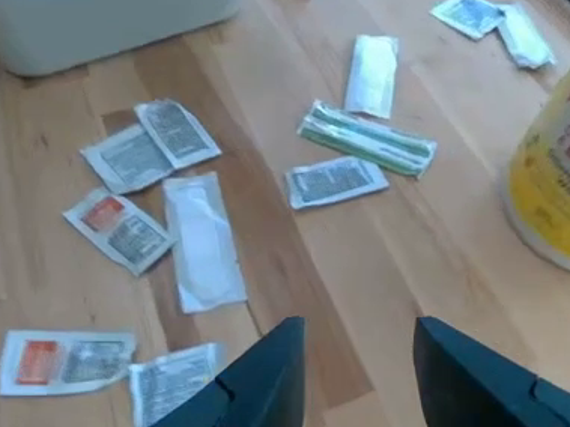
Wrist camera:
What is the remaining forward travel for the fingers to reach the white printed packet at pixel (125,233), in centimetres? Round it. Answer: 16 cm
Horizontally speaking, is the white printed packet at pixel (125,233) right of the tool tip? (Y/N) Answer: N
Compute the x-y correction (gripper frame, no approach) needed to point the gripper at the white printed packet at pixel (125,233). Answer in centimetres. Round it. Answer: left: 12 cm and down: 3 cm
